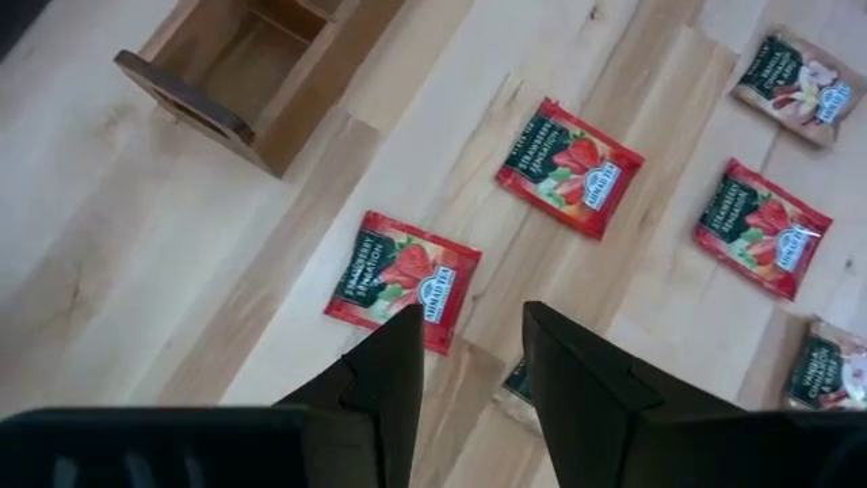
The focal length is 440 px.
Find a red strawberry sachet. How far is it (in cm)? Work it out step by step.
Pixel: (411, 266)
Endpoints: (350, 263), (460, 304)
Apparent size = √((460 - 350)² + (304 - 263)²) = 117 px
Actual size ≈ 6.9 cm
Distance from the camera = focal length · actual size / apparent size = 440 · 6.9 / 117 = 25.9 cm
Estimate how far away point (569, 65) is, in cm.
28.9
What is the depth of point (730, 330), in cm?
26.7
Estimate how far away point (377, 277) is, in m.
0.255
